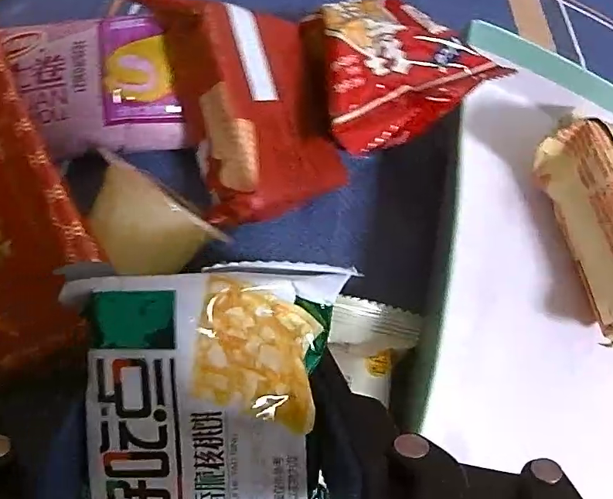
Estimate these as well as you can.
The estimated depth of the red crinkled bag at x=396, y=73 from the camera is 5 in.
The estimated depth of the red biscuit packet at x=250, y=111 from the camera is 5 in.
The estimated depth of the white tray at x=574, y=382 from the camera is 6 in.
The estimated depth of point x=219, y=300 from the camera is 4 in.
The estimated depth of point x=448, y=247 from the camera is 6 in.
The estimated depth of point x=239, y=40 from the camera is 5 in.
